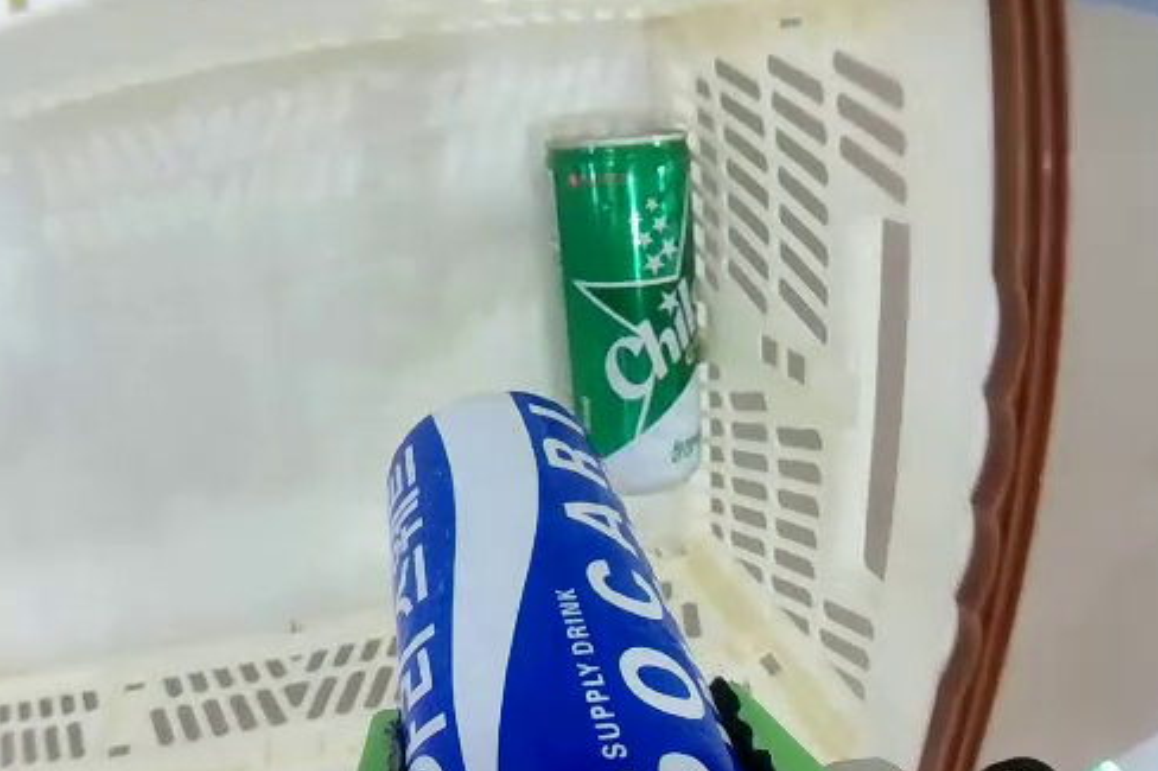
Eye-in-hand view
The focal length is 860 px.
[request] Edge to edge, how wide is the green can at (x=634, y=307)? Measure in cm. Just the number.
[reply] 4.9
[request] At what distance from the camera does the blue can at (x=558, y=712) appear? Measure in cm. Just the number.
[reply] 11.0
